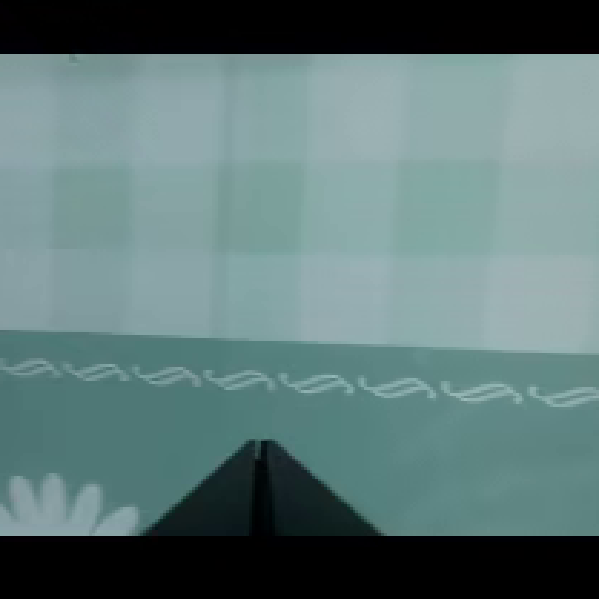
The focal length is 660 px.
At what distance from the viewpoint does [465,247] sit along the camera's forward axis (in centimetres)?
29.6

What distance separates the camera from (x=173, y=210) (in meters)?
0.318

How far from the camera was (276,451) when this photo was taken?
0.602 ft

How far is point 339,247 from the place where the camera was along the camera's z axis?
1.003 feet

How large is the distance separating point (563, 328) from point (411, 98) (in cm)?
11.9

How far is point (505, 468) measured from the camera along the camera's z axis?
301 mm

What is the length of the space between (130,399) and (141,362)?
0.021m

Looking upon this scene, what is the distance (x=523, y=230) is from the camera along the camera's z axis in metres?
0.292

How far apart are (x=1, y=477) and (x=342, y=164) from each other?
243mm

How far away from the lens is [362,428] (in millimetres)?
309

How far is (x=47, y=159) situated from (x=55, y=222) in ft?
0.104

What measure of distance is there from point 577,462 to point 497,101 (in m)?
0.160

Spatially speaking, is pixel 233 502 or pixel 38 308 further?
pixel 38 308

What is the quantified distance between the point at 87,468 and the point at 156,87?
0.641 ft

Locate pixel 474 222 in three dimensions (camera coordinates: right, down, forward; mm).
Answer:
(76, -34, 295)

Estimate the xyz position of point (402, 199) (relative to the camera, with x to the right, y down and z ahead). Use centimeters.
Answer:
(4.6, -4.5, 29.9)

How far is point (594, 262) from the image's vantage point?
0.944ft

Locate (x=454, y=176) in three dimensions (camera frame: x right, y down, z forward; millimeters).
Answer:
(67, -53, 295)

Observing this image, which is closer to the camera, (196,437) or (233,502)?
(233,502)

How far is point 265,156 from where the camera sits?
309 millimetres
